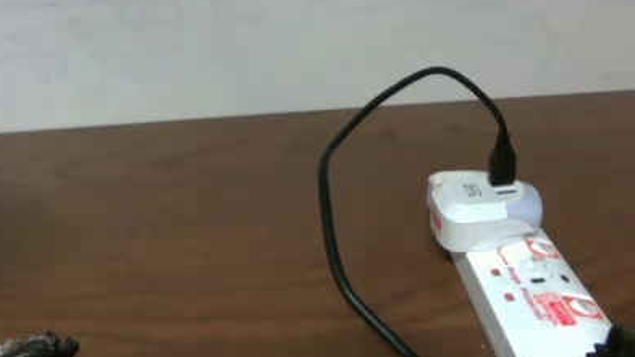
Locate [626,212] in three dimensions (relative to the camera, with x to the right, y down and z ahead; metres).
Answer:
(0.249, 0.028, 0.418)

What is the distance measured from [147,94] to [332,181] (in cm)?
26.1

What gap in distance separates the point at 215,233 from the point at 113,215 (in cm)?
10.1

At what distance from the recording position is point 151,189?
48.8cm

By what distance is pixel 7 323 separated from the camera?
0.345 m

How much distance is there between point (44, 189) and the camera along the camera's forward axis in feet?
1.640

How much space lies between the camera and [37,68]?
58.4 centimetres

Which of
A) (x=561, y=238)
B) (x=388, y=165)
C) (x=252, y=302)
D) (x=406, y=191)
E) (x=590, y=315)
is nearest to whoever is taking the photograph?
(x=590, y=315)

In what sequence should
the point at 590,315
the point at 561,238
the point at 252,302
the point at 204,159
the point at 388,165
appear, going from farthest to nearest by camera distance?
1. the point at 204,159
2. the point at 388,165
3. the point at 561,238
4. the point at 252,302
5. the point at 590,315

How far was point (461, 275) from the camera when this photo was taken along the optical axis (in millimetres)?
354

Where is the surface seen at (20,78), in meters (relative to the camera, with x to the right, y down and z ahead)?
(-0.332, -0.112, 0.587)

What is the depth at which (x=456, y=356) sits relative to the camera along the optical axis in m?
0.301

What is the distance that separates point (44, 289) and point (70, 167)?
0.199m

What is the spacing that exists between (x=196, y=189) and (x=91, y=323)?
169mm

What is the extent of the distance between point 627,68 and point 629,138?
0.146 meters

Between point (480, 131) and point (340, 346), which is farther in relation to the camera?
point (480, 131)

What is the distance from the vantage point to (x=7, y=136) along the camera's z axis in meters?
0.617

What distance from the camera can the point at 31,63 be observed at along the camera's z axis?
22.84 inches

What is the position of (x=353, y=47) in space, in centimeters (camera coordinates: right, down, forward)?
(4.0, -14.7, 59.5)

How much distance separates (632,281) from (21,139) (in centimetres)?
62.1

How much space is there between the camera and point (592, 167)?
0.484m

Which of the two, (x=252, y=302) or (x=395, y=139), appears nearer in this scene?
(x=252, y=302)

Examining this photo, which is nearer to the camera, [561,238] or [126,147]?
[561,238]
